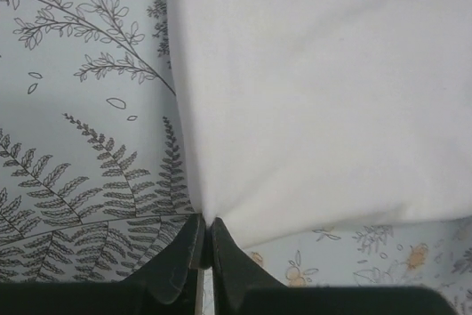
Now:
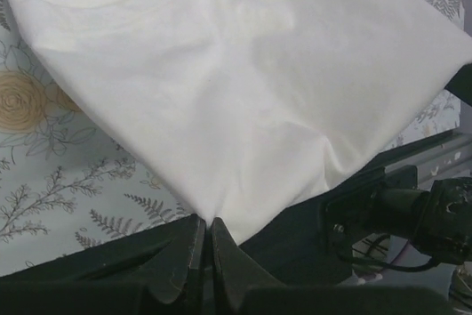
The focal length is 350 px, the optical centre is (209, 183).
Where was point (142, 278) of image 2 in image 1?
on the gripper
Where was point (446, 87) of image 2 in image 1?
moved
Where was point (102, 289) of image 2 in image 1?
on the gripper
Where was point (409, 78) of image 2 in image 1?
out of view
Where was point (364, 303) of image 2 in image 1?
on the gripper
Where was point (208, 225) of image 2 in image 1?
on the gripper
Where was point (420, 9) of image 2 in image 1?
out of view
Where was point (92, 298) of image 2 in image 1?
on the gripper
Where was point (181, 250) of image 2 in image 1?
on the gripper
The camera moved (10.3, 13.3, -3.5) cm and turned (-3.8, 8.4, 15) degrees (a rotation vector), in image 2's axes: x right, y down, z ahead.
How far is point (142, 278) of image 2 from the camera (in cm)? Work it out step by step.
In image 1: it moves with the camera, so can't triangulate
Depth: about 8.1 cm
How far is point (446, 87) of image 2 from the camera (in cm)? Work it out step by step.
In image 1: it moved, so can't triangulate
Depth: about 20.0 cm
